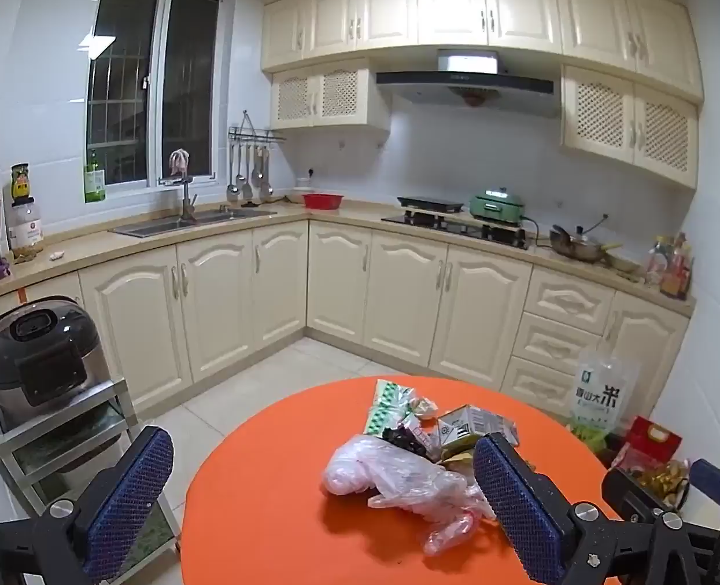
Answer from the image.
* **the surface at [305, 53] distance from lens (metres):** 1.97
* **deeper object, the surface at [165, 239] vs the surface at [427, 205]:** surface at [427, 205]
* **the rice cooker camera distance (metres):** 0.55
